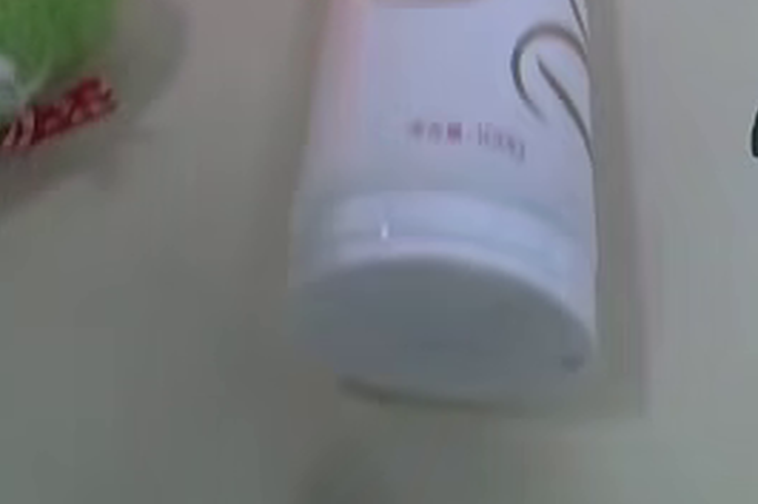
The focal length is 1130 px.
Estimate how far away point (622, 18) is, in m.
0.221
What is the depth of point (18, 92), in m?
0.178
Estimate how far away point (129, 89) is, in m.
0.207
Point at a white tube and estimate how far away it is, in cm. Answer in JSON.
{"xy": [443, 206], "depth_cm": 15.2}
